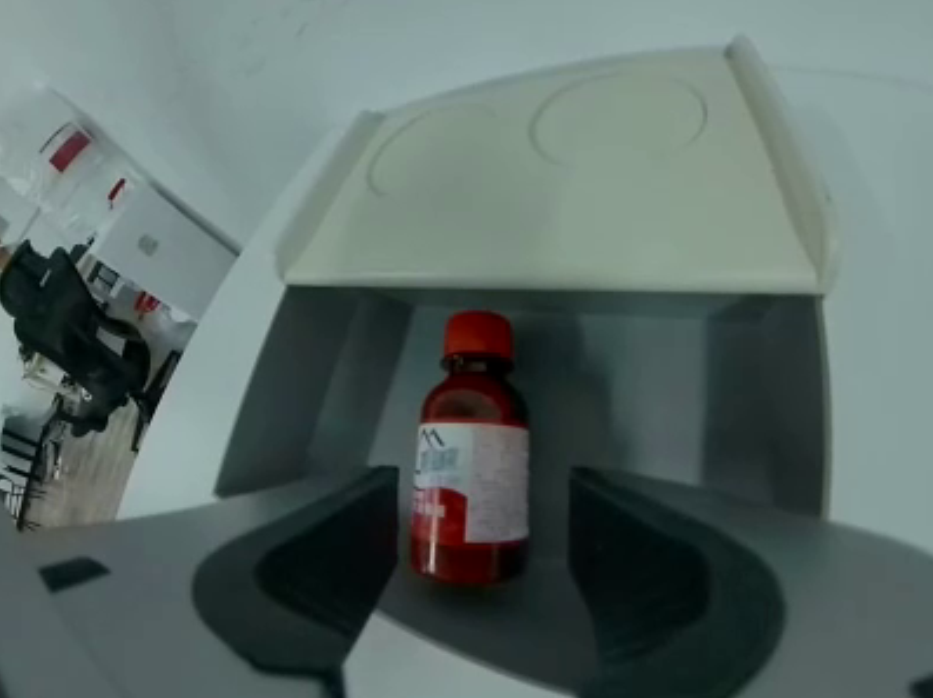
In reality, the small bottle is 1.6in wide.
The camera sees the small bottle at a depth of 4.2in.
